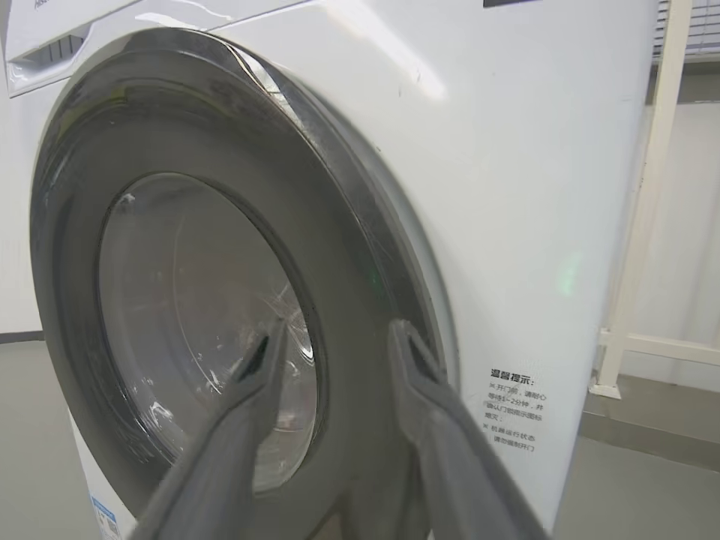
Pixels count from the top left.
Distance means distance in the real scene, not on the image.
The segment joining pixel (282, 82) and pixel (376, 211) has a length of 8.0cm.
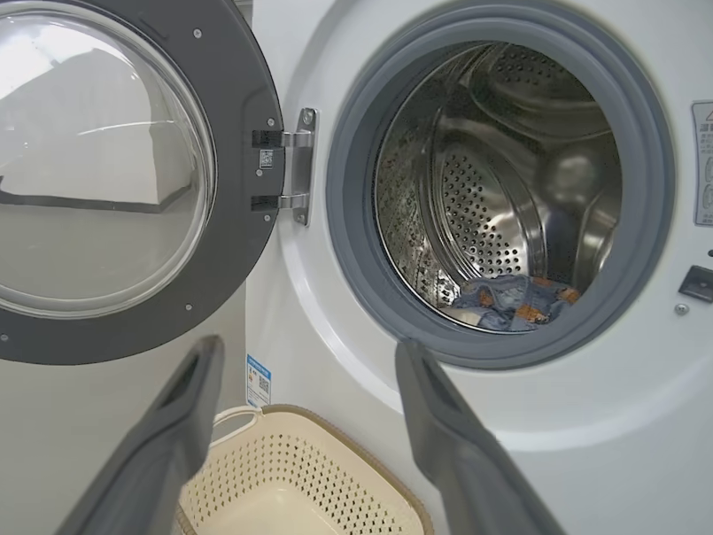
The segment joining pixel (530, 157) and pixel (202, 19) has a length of 51.9cm.
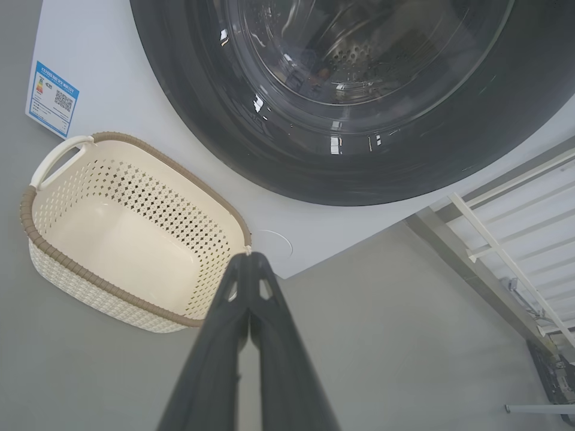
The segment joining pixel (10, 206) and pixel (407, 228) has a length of 148.3cm.
